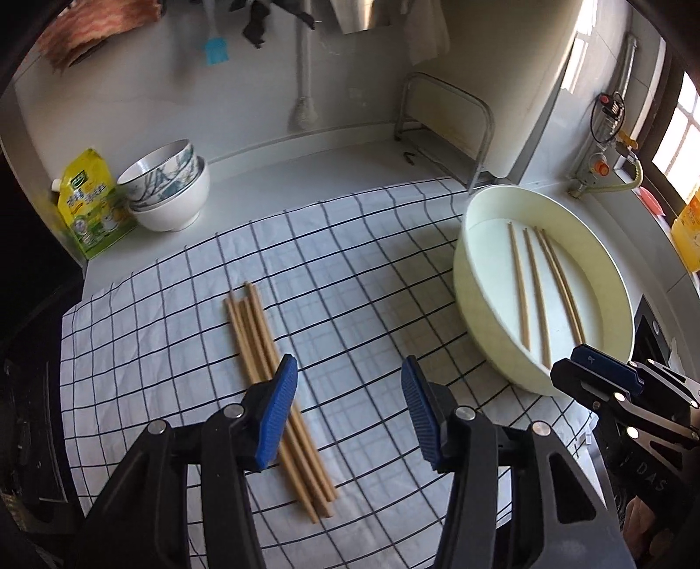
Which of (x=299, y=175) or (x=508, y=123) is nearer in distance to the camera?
(x=508, y=123)

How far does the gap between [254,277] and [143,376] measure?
184 millimetres

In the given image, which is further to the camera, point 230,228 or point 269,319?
point 230,228

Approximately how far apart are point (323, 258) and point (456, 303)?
167 millimetres

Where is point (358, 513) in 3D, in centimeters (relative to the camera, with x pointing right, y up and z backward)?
(0.8, -19.7, -18.1)

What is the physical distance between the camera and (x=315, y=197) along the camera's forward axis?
0.39 meters

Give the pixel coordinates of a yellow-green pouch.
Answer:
(88, 201)

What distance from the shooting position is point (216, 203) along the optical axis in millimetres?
379

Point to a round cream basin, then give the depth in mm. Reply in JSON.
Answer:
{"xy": [481, 342], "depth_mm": 239}

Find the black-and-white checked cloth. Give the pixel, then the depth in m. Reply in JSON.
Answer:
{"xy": [350, 285], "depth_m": 0.305}

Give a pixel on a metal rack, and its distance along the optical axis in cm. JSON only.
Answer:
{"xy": [489, 135], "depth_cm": 29.9}

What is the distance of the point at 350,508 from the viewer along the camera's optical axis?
0.18 meters

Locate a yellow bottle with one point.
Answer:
(689, 228)

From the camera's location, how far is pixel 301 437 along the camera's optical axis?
0.21m

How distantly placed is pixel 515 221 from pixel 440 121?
0.21 metres

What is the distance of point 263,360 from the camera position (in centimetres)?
24.5

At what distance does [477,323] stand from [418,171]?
12.63 inches

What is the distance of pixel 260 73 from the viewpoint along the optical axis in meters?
0.29

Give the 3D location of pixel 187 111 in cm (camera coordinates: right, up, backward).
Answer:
(-25.0, 28.1, -28.6)

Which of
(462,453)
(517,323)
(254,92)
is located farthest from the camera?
(254,92)

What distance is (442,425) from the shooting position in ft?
0.23

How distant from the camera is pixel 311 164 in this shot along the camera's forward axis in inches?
17.17
